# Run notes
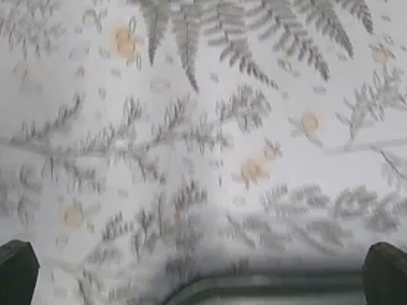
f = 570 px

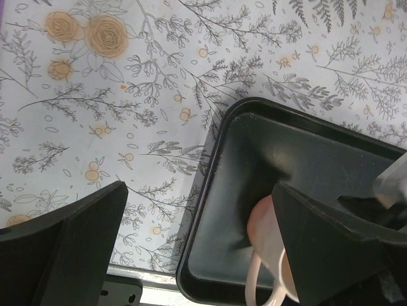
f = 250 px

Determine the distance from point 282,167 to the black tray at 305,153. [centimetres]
approximately 3.4 cm
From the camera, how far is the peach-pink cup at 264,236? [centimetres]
approximately 25.3 cm
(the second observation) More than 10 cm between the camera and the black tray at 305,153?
yes
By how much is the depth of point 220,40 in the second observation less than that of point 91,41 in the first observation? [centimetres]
4.1 cm
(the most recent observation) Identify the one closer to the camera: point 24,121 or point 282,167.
point 24,121
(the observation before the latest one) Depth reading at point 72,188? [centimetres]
approximately 29.5 cm
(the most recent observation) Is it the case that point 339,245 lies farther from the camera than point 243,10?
no
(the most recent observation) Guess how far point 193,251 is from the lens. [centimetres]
approximately 29.5 cm
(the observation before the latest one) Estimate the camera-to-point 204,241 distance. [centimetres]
approximately 29.9 cm
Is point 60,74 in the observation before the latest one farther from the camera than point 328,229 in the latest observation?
yes
